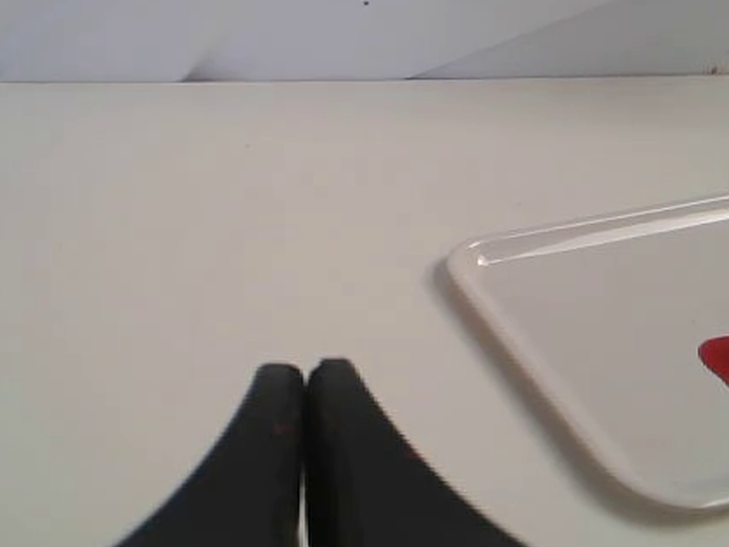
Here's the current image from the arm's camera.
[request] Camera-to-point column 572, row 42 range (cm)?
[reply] 66.1cm or so.
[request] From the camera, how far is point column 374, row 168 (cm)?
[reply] I'd say 54.7cm.
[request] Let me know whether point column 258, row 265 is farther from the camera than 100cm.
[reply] No
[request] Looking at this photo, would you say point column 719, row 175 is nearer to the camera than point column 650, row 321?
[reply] No
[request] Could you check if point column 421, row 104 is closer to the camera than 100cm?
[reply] Yes
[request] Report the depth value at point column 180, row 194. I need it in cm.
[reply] It's 51.6cm away.
